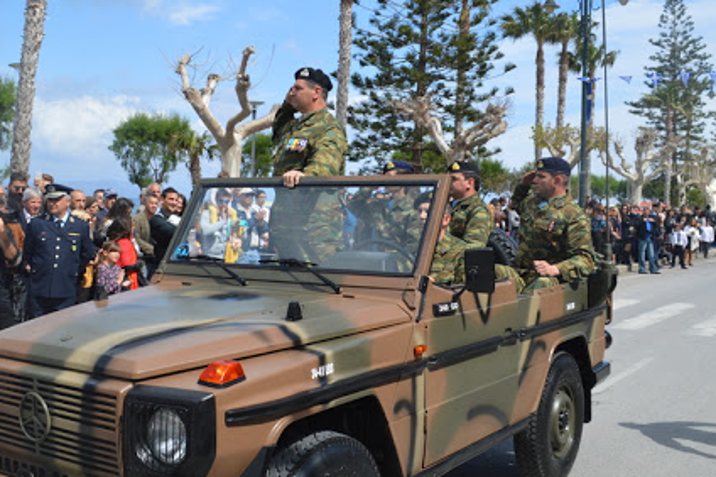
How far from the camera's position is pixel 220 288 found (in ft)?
13.5

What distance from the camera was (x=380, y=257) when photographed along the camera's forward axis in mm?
4047

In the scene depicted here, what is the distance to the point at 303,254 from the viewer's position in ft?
13.6

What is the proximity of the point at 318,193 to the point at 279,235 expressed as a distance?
30cm

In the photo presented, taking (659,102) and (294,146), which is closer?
(294,146)

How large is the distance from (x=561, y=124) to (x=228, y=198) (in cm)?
3723

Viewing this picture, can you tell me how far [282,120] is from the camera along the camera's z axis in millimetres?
5427

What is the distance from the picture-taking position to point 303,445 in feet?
10.3

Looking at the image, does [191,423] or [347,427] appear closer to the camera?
[191,423]

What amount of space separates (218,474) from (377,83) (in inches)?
1294

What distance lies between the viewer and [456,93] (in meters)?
35.2

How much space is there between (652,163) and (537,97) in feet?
62.7

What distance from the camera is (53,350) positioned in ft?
10.4

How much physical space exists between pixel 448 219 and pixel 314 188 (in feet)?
2.39

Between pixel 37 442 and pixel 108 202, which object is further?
pixel 108 202

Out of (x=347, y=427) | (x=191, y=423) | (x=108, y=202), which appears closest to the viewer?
(x=191, y=423)

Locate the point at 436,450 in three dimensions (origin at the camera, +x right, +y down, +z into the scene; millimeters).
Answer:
(372, 1004, 3917)

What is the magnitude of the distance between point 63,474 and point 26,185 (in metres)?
8.10

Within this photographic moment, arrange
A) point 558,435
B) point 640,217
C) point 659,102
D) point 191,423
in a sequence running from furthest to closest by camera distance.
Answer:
point 659,102
point 640,217
point 558,435
point 191,423

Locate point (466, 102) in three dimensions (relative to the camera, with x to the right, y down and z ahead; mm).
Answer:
(4768, -5953, 35214)

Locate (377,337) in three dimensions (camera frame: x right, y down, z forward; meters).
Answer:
(0.08, 0.42, 3.50)

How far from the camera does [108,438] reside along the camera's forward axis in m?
2.90

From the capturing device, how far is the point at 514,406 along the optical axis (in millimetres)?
4667
